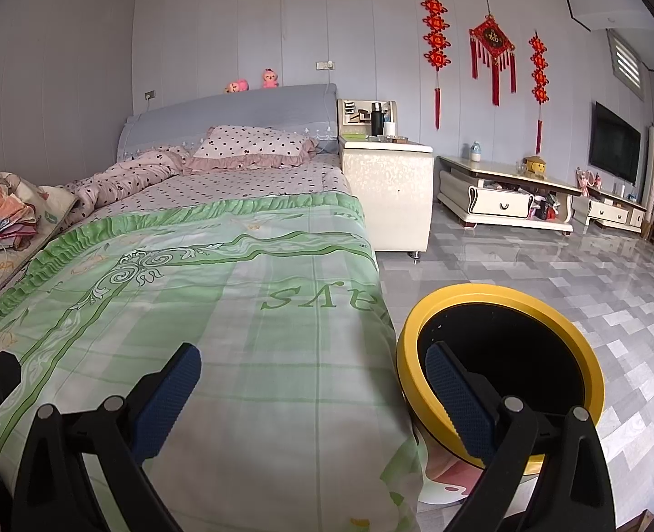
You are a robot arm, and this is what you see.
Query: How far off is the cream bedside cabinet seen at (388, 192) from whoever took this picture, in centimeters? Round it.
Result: Estimated at 132 centimeters.
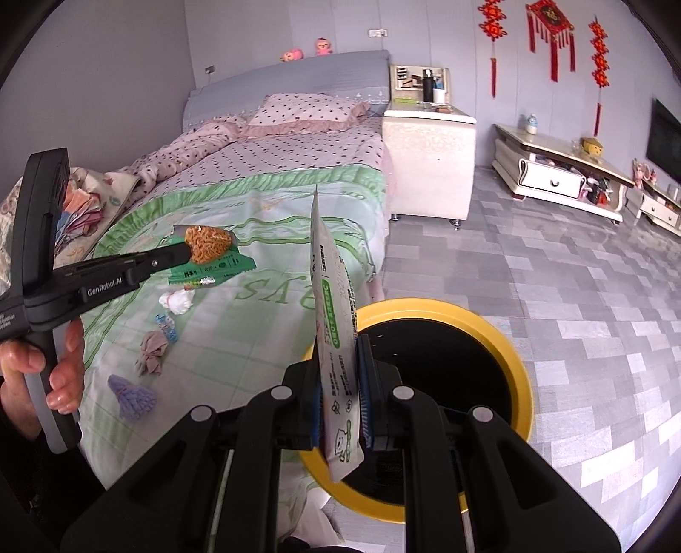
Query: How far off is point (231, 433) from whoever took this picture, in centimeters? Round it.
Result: Estimated at 6 centimeters.
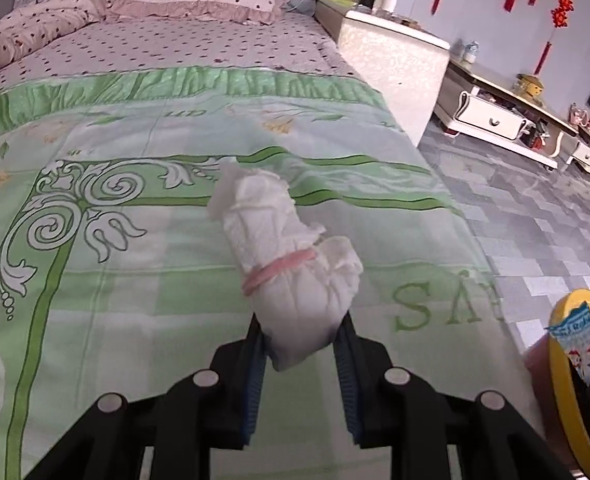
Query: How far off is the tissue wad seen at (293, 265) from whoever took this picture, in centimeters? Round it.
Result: Estimated at 10 centimeters.
